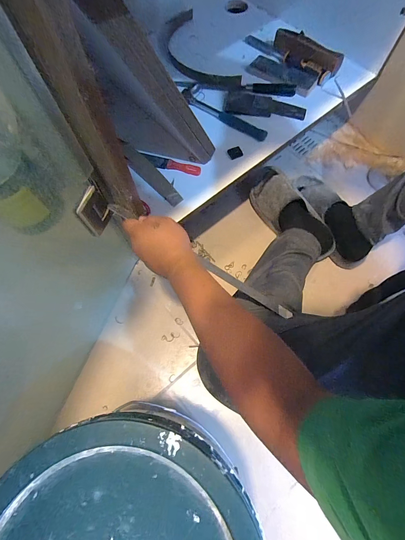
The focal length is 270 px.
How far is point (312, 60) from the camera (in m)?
0.697
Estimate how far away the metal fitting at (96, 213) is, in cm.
45.9
